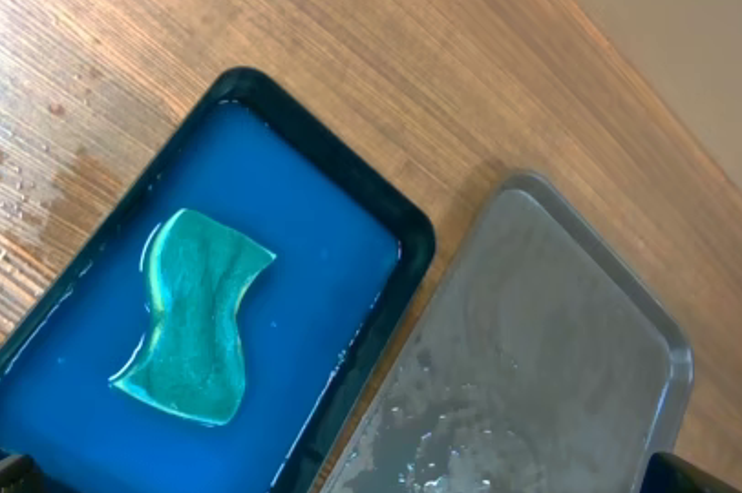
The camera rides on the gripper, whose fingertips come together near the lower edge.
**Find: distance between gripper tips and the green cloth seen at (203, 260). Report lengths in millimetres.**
282 millimetres

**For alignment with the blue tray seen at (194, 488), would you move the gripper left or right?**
left

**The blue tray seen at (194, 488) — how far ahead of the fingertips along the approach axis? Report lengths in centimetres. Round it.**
19 centimetres

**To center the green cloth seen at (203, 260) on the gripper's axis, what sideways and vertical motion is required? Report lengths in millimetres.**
left by 85 millimetres, down by 78 millimetres

